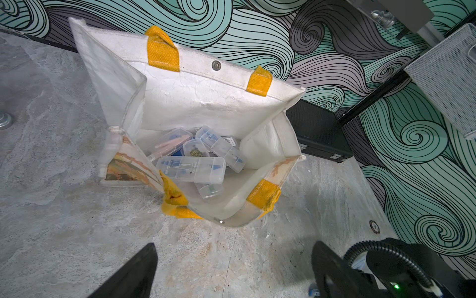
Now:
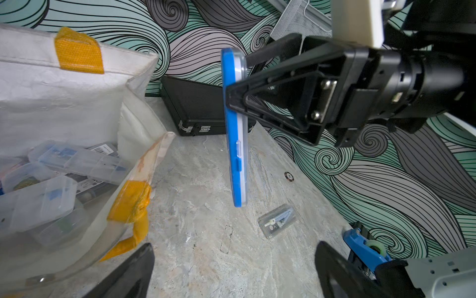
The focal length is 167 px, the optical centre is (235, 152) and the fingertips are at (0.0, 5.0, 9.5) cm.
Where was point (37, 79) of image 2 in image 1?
[231, 95]
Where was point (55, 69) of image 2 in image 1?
[242, 90]
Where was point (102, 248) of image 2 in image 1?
[244, 218]
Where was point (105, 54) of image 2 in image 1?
[272, 84]
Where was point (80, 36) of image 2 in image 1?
[265, 72]
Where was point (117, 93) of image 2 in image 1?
[264, 109]
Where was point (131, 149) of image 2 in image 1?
[256, 151]
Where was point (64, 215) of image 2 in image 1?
[216, 183]
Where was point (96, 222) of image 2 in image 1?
[236, 198]
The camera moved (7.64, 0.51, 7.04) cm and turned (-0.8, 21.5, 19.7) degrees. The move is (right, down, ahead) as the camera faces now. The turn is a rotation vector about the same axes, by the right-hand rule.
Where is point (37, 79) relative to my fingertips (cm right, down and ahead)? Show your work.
In image 1: (231, 95)
Lens distortion: small
Without the rotation = (231, 95) rotated by (0.8, -21.5, -19.7) degrees = (143, 103)
Disparity in x = 143 − 37 = 106 px
Pixels from centre = 143 − 235 = -92 px
Depth = (focal length × move right − pixels from centre × move ahead) / disparity = (167 × 7.64 − (-92) × 7.04) / 106 = (1275.88 − (-647.68)) / 106 = 1923.56 / 106 = 18.1 cm
Right of the camera ≈ -21.5 cm
Down from the camera ≈ -7.5 cm
Offset = (right, down, depth) − fingertips = (-21.5, -7.5, 18.1) − (0.0, 5.0, 9.5) = (-21.5, -12.5, 8.6) cm
Between the fingers? no
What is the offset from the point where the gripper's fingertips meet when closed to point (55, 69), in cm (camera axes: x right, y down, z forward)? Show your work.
In image 1: (242, 90)
Lens distortion: small
Without the rotation = (242, 90) rotated by (0.8, -21.5, -19.7) degrees = (154, 95)
Disparity in x = 154 − 55 = 99 px
Pixels from centre = 154 − 235 = -81 px
Depth = (focal length × move right − pixels from centre × move ahead) / disparity = (167 × 7.64 − (-81) × 7.04) / 99 = (1275.88 − (-570.24)) / 99 = 1846.12 / 99 = 18.6 cm
Right of the camera ≈ -20.1 cm
Down from the camera ≈ -8.7 cm
Offset = (right, down, depth) − fingertips = (-20.1, -8.7, 18.6) − (0.0, 5.0, 9.5) = (-20.1, -13.7, 9.1) cm
Between the fingers? no
